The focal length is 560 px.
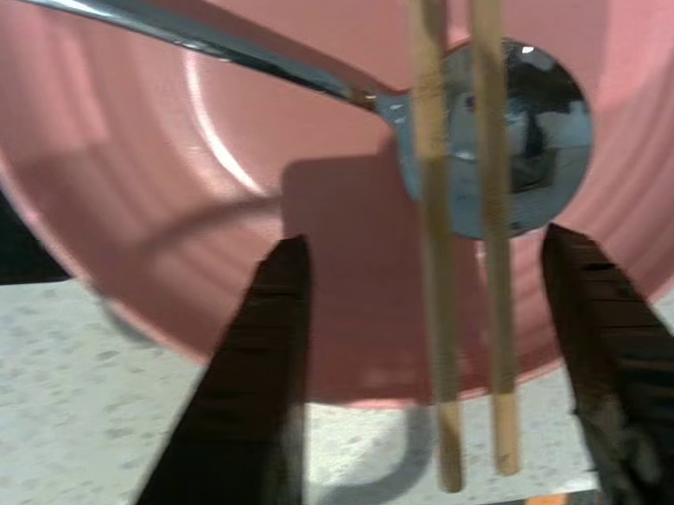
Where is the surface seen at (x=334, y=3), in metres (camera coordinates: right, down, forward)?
(0.000, -0.065, 0.149)

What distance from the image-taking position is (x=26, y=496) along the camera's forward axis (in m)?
0.182

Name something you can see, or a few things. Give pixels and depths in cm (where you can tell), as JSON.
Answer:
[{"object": "spoon", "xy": [516, 136]}, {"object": "chopsticks", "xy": [496, 252]}, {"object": "pink plate", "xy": [126, 179], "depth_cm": 15.0}]

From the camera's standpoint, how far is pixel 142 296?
5.65 inches

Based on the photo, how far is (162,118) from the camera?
0.153 m

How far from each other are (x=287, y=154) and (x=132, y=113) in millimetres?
41

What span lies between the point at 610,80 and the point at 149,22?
0.124 meters

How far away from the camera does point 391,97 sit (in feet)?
0.509

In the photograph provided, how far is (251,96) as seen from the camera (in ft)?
0.507

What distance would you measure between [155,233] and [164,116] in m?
0.031

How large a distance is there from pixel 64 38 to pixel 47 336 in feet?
0.271

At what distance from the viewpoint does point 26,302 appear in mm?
165

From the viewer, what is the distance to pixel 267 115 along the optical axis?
6.15 inches

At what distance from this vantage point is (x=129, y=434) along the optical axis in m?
0.179

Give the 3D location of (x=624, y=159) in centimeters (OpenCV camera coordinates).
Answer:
(8.4, -2.7, 15.9)
